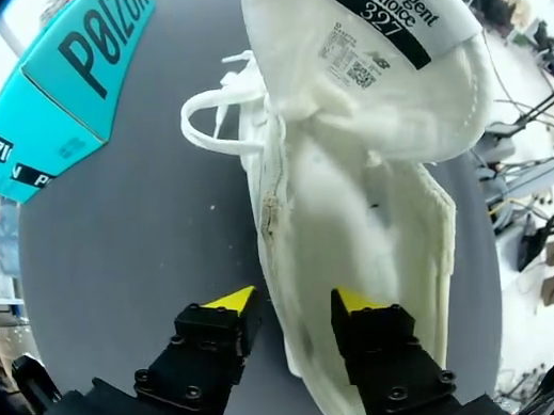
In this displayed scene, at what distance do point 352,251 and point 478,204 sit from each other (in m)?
0.163

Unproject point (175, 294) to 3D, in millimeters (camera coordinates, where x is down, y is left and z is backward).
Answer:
(72, 86, -165)

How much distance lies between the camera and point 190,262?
0.170 meters

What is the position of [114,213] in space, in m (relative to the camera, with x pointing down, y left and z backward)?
(0.007, 0.164, -0.184)

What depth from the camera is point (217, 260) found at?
169 mm

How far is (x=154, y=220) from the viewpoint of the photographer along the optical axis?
18.0cm

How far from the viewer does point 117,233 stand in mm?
179

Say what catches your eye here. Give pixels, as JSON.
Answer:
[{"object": "shoe", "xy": [361, 187]}]

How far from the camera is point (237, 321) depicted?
8.3 cm

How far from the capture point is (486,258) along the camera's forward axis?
15.2 centimetres

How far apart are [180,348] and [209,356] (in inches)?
0.50

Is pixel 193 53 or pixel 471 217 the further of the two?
pixel 193 53

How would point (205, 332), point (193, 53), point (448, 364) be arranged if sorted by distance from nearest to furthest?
point (205, 332) → point (448, 364) → point (193, 53)

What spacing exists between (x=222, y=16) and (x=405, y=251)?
385 millimetres

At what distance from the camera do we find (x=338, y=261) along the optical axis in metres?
0.144

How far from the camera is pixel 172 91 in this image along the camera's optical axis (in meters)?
0.212

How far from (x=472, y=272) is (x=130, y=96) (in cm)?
43.5

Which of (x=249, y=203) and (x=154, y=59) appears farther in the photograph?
(x=154, y=59)
